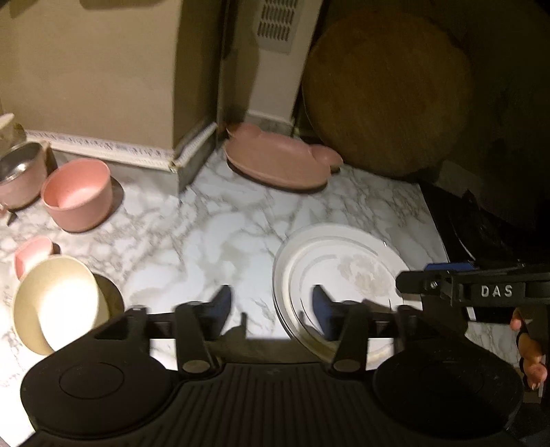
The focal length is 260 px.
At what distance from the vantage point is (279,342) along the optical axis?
0.855 feet

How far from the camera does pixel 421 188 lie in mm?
568

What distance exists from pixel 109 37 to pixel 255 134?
0.35 metres

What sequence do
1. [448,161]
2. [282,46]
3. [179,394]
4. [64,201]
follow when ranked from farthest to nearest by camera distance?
[448,161] > [282,46] > [64,201] > [179,394]

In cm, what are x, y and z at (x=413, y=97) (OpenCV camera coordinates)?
(27.4, -25.5, 39.9)

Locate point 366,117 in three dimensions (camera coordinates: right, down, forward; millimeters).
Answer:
(189, -222, 456)

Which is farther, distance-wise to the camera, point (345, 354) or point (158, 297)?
point (158, 297)

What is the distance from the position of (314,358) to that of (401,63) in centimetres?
49.4

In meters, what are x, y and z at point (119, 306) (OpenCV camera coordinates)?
(-0.171, 0.087, 0.243)

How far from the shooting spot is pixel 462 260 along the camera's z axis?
1.358 ft

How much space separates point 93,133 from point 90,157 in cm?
4.1

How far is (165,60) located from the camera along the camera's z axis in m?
0.23

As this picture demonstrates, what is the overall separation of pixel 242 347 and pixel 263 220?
0.624 ft

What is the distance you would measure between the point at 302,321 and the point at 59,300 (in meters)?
0.29

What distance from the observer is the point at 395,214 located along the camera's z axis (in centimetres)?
46.9

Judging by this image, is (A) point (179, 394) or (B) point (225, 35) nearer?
(A) point (179, 394)

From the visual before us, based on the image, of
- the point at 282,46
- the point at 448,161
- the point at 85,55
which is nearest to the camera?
the point at 85,55

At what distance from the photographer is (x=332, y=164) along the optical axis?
48.8cm

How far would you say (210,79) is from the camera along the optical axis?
365mm

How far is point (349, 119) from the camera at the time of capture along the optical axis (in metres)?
0.47

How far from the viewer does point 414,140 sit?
1.528 ft

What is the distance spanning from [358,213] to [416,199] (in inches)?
8.05
